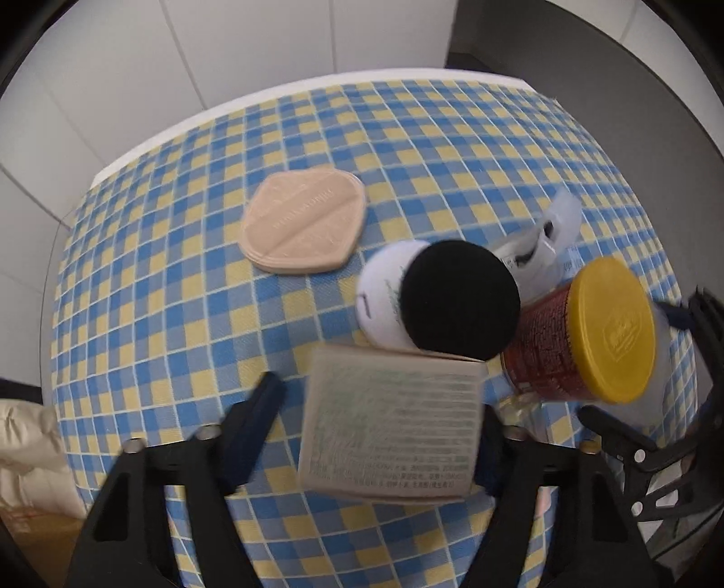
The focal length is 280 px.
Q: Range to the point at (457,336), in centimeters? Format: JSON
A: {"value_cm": 10.8}
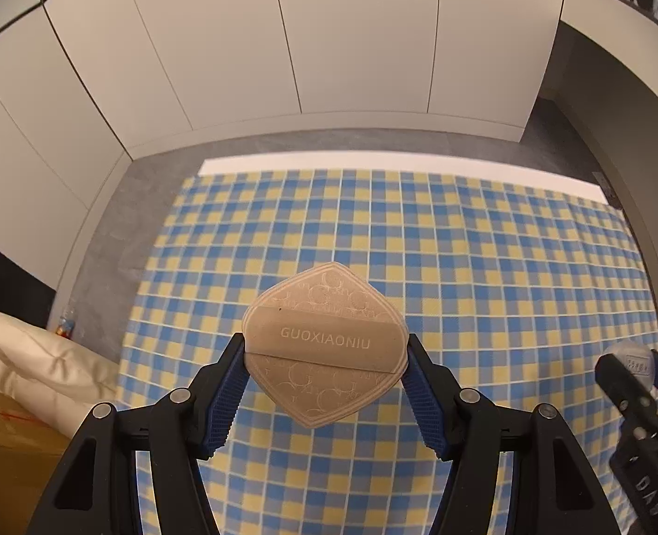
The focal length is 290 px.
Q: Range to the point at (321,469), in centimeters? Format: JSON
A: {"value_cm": 16.6}
